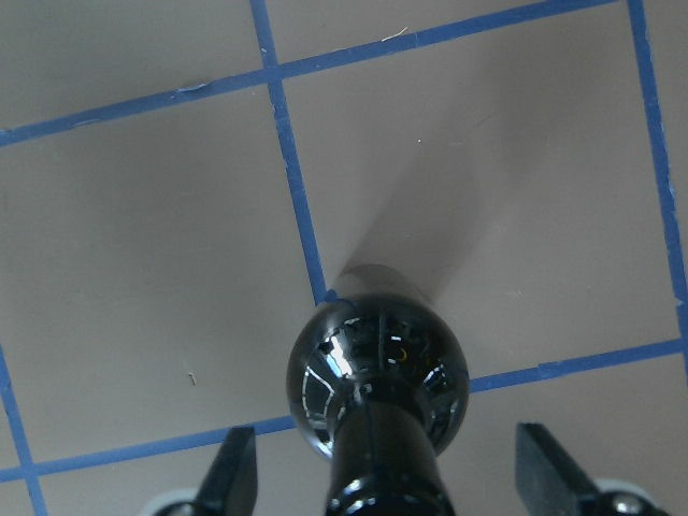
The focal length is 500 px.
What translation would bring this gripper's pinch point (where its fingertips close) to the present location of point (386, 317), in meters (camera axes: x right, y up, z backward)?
(0.003, 0.036, -0.028)

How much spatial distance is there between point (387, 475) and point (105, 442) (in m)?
0.317

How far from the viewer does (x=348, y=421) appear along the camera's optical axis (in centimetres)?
15.4

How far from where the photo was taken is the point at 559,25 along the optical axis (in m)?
0.324

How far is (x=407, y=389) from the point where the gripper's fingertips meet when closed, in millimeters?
19

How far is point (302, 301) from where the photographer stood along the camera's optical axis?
34.7 centimetres

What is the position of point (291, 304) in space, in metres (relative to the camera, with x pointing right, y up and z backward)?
(-0.041, -0.035, -0.347)

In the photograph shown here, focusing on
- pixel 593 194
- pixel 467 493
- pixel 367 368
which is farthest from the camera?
pixel 467 493

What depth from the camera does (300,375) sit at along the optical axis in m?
0.193

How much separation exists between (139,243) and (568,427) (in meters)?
0.327

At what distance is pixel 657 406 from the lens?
34.4cm

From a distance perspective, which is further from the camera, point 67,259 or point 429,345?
point 67,259

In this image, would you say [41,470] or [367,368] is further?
[41,470]

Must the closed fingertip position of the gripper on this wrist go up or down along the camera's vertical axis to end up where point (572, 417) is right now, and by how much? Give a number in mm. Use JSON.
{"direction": "down", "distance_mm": 54}

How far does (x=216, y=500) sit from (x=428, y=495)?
4.9 cm

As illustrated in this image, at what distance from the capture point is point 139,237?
0.348m

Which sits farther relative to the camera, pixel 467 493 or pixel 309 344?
pixel 467 493

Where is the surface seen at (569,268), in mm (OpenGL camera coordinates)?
(149, -9, -338)

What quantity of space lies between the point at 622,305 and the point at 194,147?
1.025 ft

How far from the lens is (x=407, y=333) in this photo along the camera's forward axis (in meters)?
0.186

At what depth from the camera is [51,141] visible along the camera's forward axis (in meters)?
0.344

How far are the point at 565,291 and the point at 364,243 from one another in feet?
0.463

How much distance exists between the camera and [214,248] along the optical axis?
1.136ft

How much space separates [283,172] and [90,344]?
0.610ft

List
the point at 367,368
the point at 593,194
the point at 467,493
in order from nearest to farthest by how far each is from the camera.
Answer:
the point at 367,368
the point at 593,194
the point at 467,493

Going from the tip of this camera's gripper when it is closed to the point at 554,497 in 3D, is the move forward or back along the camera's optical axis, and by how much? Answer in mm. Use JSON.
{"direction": "back", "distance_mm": 38}

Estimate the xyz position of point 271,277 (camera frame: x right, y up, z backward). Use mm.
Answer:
(-55, -16, -346)
